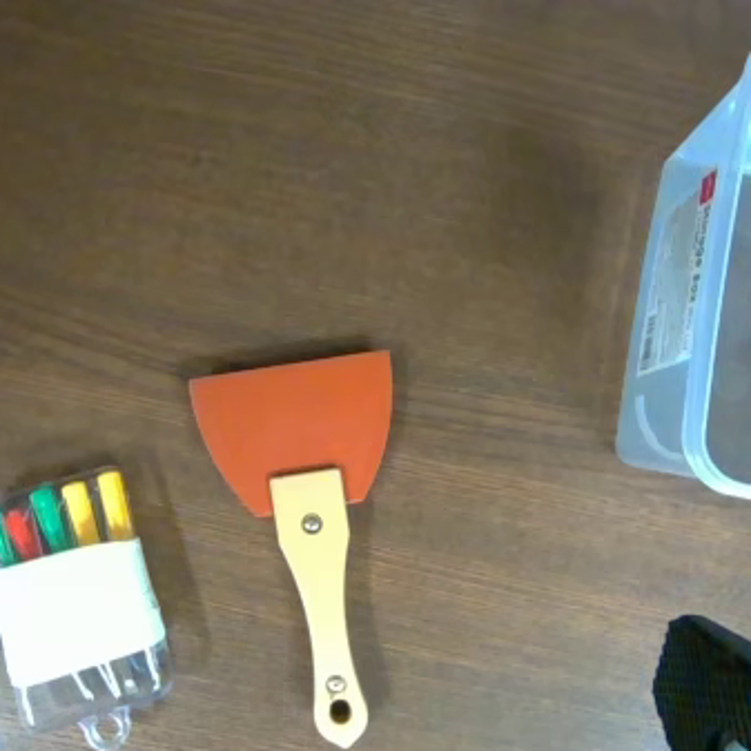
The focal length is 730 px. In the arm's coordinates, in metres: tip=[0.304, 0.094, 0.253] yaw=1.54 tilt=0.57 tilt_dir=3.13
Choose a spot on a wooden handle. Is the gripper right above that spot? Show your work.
Wooden handle: at (310, 509)
Where the gripper would land: (323, 532)
Gap right in the image ≈ -0.006 m
Gap up in the image ≈ 0.011 m
Image right, in the arm's axes = (cos(yaw), sin(yaw)) = (cos(1.54), sin(1.54)) = (0.031, 1.000)
Image up, in the arm's axes = (-sin(yaw), cos(yaw)) = (-1.000, 0.031)
Move = gap right · image right + gap up · image up = -0.006 · (0.031, 1.000) + 0.011 · (-1.000, 0.031) = (-0.011, -0.006) m
Target = tip + move = (0.304, 0.094) + (-0.011, -0.006) = (0.293, 0.088) m
Distance to move = √((-0.011)² + (-0.006)²) = 0.013 m
Lined up (within 0.02 m)? 0.013 < 0.02, so yes
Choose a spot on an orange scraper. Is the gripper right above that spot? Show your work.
Orange scraper: at (297, 415)
Where the gripper would land: (323, 532)
Gap right in the image ≈ -0.014 m
Gap up in the image ≈ 0.056 m
Image right, in the arm's axes = (cos(yaw), sin(yaw)) = (cos(1.54), sin(1.54)) = (0.031, 1.000)
Image up, in the arm's axes = (-sin(yaw), cos(yaw)) = (-1.000, 0.031)
Move = gap right · image right + gap up · image up = -0.014 · (0.031, 1.000) + 0.056 · (-1.000, 0.031) = (-0.056, -0.012) m
Target = tip + move = (0.304, 0.094) + (-0.056, -0.012) = (0.248, 0.082) m
Distance to move = √((-0.056)² + (-0.012)²) = 0.057 m
Lined up (within 0.02 m)? 0.057 ≥ 0.02, so no
